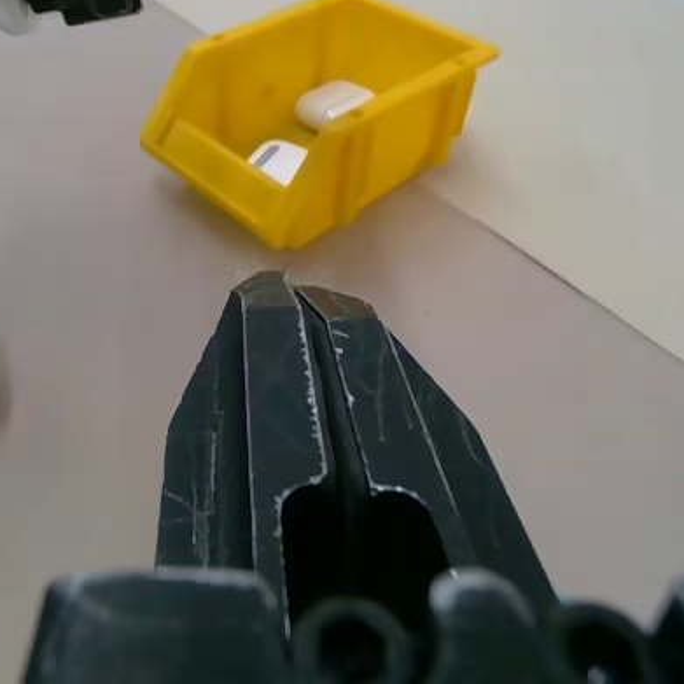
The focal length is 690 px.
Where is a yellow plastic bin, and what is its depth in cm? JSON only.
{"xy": [238, 81], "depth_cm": 39.2}
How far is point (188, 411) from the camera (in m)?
0.067
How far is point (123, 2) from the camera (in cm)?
22.4
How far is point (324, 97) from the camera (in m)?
0.416
